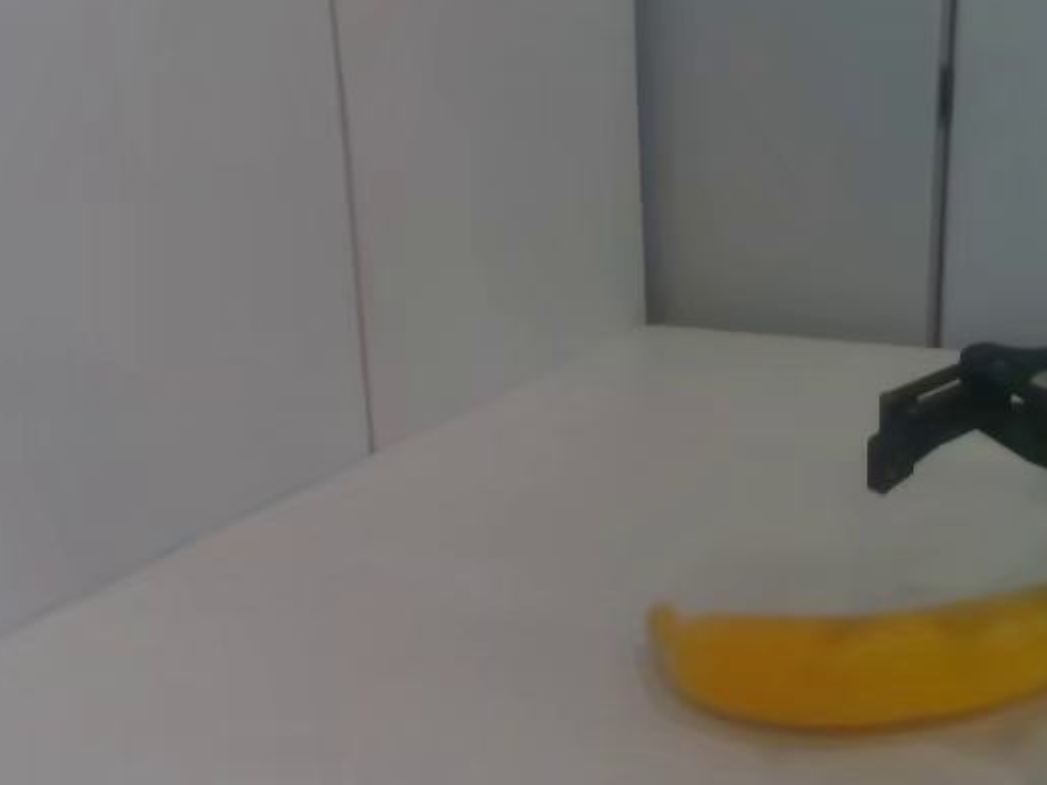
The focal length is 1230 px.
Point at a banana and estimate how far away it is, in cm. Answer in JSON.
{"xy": [961, 658], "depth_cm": 43.6}
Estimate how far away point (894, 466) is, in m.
0.462
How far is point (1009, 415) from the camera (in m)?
0.456
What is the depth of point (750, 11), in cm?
97.9
